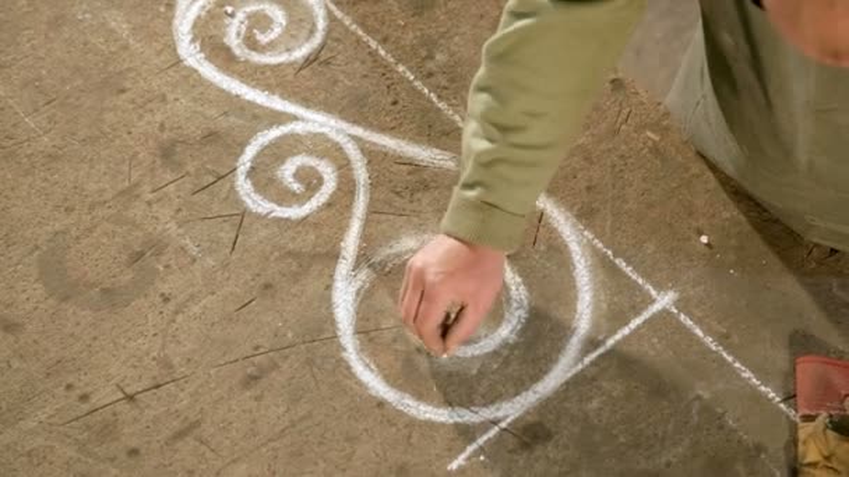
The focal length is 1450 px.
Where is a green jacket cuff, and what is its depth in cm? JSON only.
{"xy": [482, 223], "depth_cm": 171.6}
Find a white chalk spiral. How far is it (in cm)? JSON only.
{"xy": [285, 176], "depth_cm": 225.3}
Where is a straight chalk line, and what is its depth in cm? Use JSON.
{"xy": [577, 370], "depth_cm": 212.1}
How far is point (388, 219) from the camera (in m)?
2.228
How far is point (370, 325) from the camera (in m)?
2.147
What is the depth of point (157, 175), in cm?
224.8
